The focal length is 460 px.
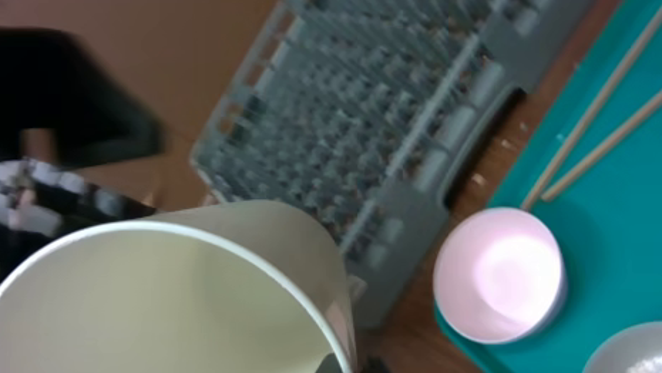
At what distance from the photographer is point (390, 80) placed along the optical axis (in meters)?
0.645

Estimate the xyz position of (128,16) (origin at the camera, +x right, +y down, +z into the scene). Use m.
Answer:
(-0.323, -0.272, 0.769)

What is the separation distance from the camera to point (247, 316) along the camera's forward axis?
0.158 meters

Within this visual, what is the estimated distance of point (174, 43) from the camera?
81.1 centimetres

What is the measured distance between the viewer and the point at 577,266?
38.4 centimetres

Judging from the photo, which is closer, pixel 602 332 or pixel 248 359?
pixel 248 359

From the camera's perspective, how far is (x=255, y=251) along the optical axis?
84mm

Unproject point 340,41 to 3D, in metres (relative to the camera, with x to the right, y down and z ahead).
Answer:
(0.017, -0.233, 0.761)

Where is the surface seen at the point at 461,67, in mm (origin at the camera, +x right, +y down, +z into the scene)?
(126, -113, 443)

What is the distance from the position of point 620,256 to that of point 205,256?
0.350 metres

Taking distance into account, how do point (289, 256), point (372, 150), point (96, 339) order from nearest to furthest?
point (289, 256)
point (96, 339)
point (372, 150)

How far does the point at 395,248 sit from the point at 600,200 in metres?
0.199

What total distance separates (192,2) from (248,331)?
762mm

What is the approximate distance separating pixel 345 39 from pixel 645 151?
493 mm

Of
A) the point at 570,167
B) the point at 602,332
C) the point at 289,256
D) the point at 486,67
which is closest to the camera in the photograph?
the point at 289,256

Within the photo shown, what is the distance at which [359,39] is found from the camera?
735 millimetres

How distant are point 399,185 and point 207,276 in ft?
1.058

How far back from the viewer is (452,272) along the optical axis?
427mm

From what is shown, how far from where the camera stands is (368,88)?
0.680 m

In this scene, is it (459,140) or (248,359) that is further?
(459,140)

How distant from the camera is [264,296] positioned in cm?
15.8

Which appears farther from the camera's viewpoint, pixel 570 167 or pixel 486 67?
pixel 486 67

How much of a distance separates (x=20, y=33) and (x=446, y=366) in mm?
417
